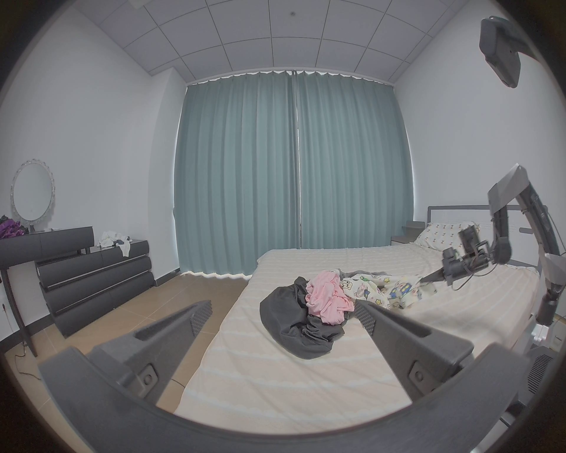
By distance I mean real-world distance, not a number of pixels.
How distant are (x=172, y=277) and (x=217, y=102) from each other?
8.104ft

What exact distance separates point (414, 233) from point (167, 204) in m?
3.228

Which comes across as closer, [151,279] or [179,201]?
[151,279]

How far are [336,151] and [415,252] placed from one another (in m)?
1.425

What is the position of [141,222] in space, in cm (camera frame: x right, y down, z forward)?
(-157.2, -3.7, 134.5)

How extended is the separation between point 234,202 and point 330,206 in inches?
45.34

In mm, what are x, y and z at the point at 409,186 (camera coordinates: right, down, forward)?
(1801, -564, 1740)

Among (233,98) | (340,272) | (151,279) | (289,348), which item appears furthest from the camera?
(233,98)

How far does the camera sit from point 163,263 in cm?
158.2

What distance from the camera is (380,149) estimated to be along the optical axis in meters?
1.700

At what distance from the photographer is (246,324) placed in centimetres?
45.2

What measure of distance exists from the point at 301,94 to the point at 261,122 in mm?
687

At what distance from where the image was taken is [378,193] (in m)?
1.753

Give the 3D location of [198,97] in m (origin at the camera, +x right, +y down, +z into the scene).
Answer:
(-1.237, -1.915, 1.667)

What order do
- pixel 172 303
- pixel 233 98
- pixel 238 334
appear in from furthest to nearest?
1. pixel 233 98
2. pixel 172 303
3. pixel 238 334

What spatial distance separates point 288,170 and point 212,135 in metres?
1.122

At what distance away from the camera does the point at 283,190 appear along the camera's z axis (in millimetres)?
1770

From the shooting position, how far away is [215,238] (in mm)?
1843

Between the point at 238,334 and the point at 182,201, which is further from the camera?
the point at 182,201

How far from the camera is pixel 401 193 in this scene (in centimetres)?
175.9

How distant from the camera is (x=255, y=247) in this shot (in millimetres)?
1840

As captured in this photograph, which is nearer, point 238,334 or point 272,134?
point 238,334

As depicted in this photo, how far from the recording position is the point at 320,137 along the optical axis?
1.709m
